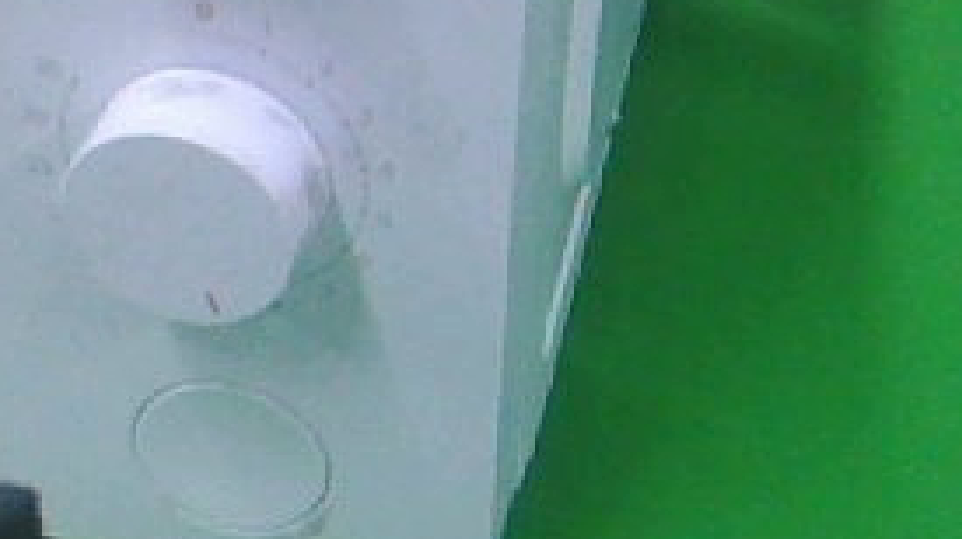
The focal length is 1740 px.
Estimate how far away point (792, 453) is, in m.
0.37
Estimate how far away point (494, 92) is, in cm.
25.5
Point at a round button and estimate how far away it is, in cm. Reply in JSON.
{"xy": [236, 456], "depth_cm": 30.0}
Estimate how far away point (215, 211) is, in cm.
25.3
